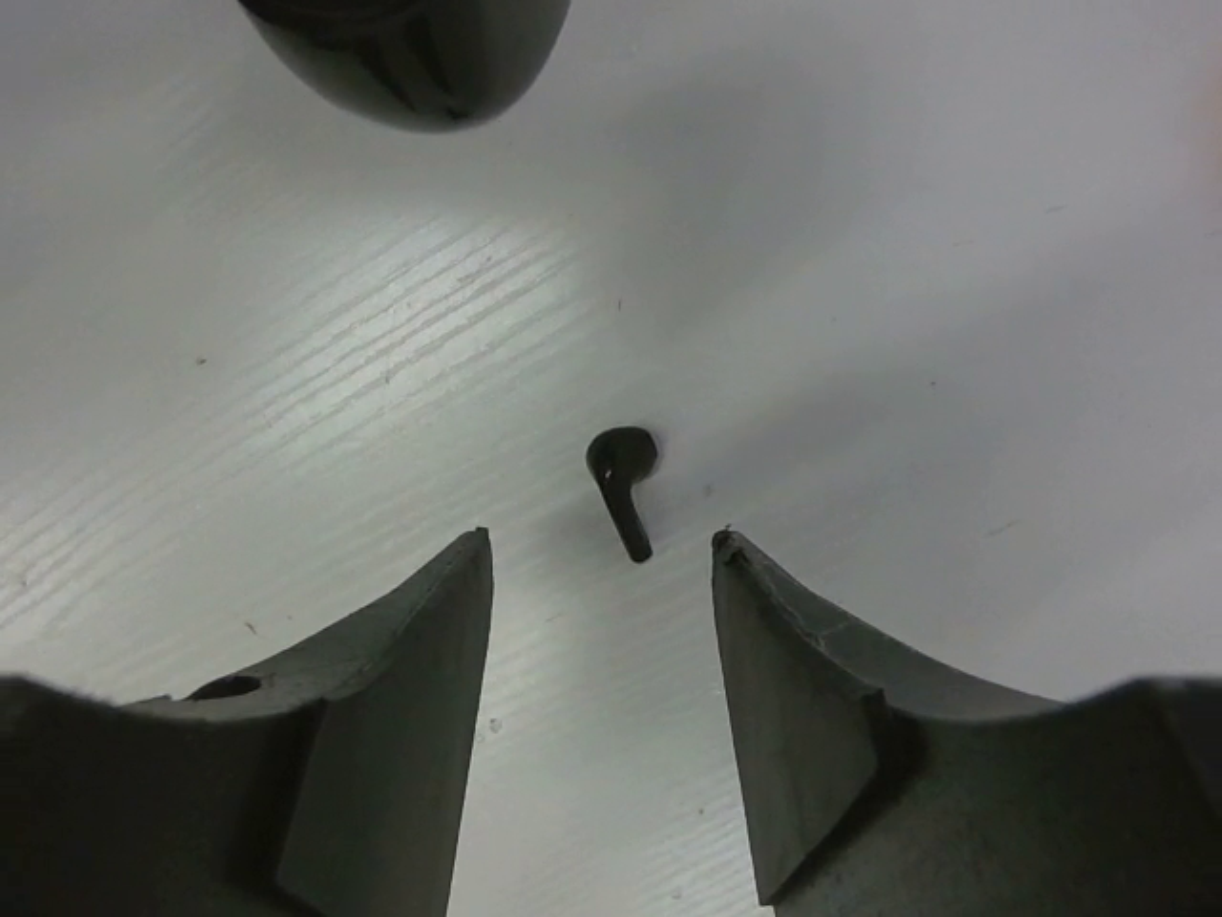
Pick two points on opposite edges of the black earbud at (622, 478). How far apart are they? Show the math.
Real size ≈ 2.7 cm
Opposite edges: (622, 426), (622, 543)
Apparent size = 543 − 426 = 117 px
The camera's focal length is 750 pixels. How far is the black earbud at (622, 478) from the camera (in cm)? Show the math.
Distance = focal length × real size ÷ apparent size = 750 × 2.7 ÷ 117 = 17.3 cm
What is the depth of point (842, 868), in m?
0.072
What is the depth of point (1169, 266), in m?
0.164
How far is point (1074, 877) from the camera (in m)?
0.040
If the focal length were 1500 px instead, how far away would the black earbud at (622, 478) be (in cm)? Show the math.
Distance = focal length × real size ÷ apparent size = 1500 × 2.7 ÷ 117 = 34.6 cm
